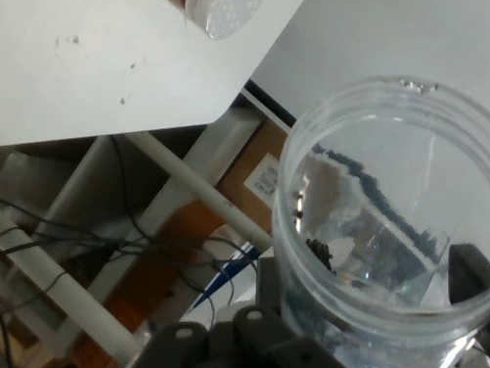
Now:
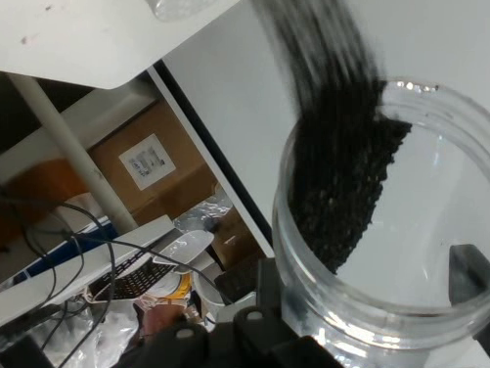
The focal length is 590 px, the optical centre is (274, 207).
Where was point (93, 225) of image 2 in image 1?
[238, 253]
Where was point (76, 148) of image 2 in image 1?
[204, 187]
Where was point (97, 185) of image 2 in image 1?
[230, 215]
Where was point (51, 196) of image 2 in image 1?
[195, 235]
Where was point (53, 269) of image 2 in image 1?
[209, 298]
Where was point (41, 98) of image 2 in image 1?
[162, 151]
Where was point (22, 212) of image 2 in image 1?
[175, 257]
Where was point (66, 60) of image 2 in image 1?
[164, 107]
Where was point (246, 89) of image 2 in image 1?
[340, 82]
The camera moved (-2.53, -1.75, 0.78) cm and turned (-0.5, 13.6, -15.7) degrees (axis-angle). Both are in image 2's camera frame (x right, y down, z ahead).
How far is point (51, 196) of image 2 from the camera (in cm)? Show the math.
Match in image 1: (195, 235)
Lens distortion: small
With the camera's turn undone = (195, 235) rotated by (0.5, -13.6, 15.7) degrees = (42, 188)
Disparity in x = 42 - 51 = -9 px, too small to triangulate
Estimated depth ~ 124.6 cm
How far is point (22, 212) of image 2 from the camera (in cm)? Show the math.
Match in image 1: (175, 257)
Lens distortion: small
With the camera's turn undone = (175, 257) rotated by (0.5, -13.6, 15.7) degrees = (14, 205)
Disparity in x = 14 - 22 = -8 px, too small to triangulate
Estimated depth ~ 124.1 cm
